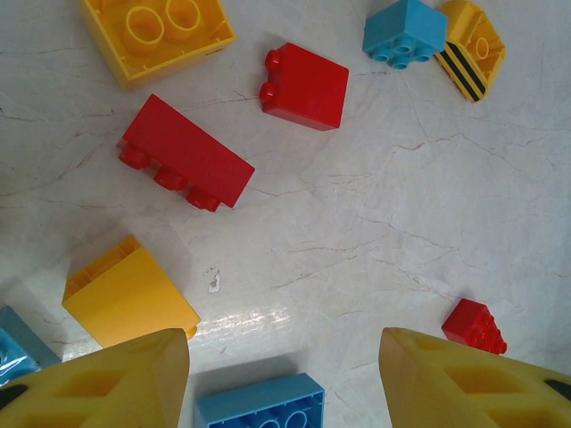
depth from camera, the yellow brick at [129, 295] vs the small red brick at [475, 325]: closer
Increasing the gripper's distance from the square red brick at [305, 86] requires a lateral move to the left.
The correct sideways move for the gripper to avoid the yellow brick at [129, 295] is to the right.
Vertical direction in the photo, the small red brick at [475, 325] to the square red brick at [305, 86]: up.
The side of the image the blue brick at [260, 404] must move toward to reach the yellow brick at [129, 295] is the left.
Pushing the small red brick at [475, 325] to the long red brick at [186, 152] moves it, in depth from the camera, closer
